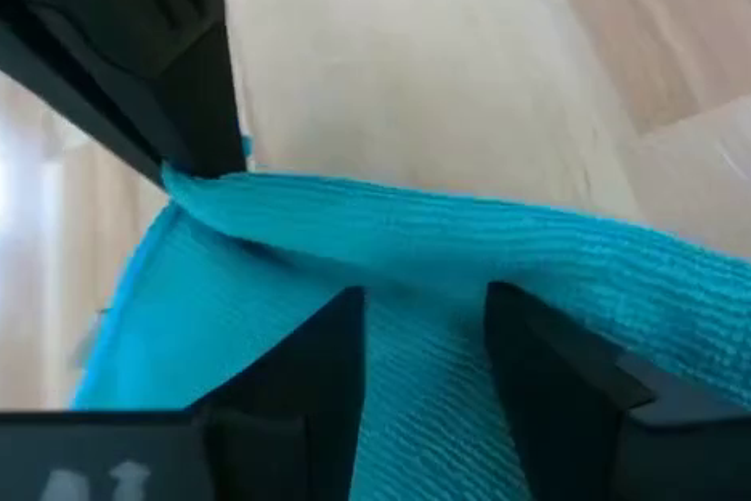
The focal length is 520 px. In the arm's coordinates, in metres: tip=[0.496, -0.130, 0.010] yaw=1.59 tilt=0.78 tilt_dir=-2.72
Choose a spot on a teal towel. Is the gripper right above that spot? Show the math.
Teal towel: pixel (262, 238)
Going straight down, the gripper lands at: (430, 312)
Offset right in the image ~ -0.032 m
Offset up in the image ~ 0.016 m
Image right, in the arm's axes = (cos(yaw), sin(yaw)) = (cos(1.59), sin(1.59)) = (-0.019, 1.000)
Image up, in the arm's axes = (-sin(yaw), cos(yaw)) = (-1.000, -0.019)
Move = offset right * image right + offset up * image up = -0.032 * (-0.019, 1.000) + 0.016 * (-1.000, -0.019) = (-0.015, -0.032) m
New position = tip + move = (0.496, -0.130) + (-0.015, -0.032) = (0.481, -0.162) m
Length of the move = sqrt((-0.015)**2 + (-0.032)**2) = 0.035 m
Lined up (within 0.02 m)? 0.035 >= 0.02, so no
